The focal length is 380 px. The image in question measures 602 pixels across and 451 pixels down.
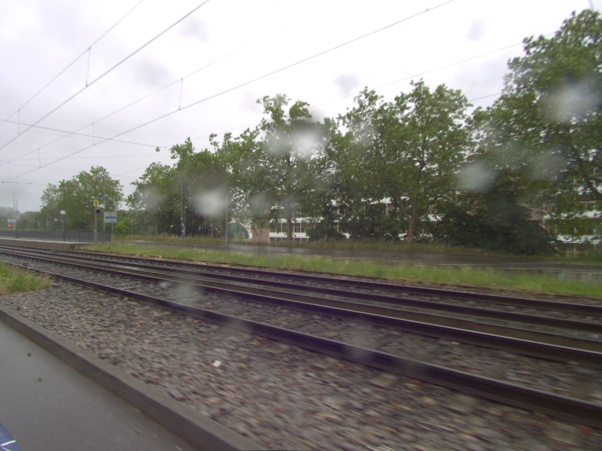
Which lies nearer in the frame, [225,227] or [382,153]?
[382,153]

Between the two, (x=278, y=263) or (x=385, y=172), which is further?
(x=385, y=172)

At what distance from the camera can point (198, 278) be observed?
9472 millimetres

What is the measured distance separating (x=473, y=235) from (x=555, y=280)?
18.7m

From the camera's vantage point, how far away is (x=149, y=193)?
180 ft

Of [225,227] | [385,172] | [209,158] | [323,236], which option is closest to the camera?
[385,172]

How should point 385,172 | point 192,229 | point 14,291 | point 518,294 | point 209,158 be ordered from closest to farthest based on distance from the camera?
point 518,294
point 14,291
point 385,172
point 209,158
point 192,229

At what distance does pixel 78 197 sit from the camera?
2369 inches

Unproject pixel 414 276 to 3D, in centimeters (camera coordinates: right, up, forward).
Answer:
(297, -131, 1011)

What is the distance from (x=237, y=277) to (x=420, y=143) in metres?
18.7

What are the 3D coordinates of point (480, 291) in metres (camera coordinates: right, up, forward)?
(3.98, -1.42, 8.67)

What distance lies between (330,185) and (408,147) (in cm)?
1370

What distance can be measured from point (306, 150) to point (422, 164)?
13.3 meters

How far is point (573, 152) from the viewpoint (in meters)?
21.1

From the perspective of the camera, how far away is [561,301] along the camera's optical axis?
22.2ft

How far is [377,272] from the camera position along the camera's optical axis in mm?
10796

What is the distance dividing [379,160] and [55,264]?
19.3 metres

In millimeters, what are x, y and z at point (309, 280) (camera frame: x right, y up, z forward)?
(216, -1433, 10161)

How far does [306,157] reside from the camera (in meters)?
34.1

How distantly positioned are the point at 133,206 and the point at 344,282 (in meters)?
45.5

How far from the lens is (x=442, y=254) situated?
2637 centimetres

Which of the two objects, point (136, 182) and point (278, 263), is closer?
point (278, 263)

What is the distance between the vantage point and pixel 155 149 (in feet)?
96.0
